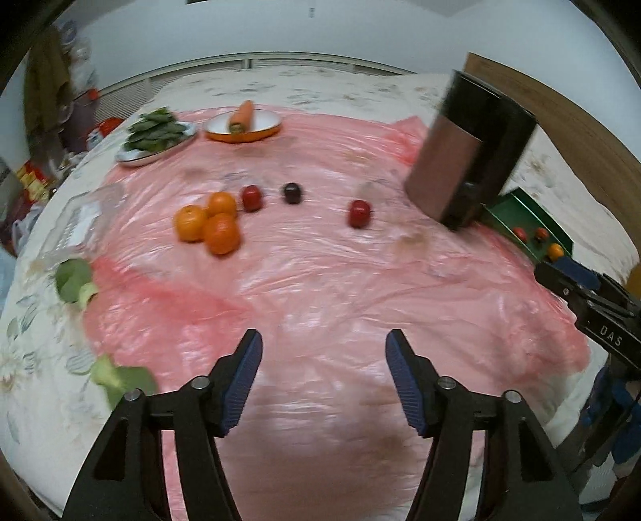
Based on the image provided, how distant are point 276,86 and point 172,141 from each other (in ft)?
1.927

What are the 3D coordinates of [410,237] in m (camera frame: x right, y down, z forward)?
(0.114, -0.042, 0.300)

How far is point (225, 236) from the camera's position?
0.242 metres

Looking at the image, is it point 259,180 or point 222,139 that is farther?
point 222,139

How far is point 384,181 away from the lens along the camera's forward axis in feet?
1.256

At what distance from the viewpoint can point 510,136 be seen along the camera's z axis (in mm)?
185

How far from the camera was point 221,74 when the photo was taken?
860 mm

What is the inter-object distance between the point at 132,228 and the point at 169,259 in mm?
93

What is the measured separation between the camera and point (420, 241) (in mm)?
299

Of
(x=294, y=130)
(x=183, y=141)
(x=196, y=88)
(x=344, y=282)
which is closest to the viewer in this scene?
(x=344, y=282)

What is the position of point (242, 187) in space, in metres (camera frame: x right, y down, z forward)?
(-0.110, -0.115, 0.316)

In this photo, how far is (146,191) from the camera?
0.289 m

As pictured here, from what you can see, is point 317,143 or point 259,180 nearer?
point 259,180

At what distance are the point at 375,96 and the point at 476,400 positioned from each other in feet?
3.483

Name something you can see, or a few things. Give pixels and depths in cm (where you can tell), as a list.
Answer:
- red apple (359, 213): 28.4 cm
- dark plum (291, 193): 30.4 cm
- carrot (242, 124): 39.1 cm
- small red fruit (251, 198): 28.7 cm
- green tray (535, 215)

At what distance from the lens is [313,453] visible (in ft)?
0.444

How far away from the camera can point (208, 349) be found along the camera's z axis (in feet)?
0.584

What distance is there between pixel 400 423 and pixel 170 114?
587mm
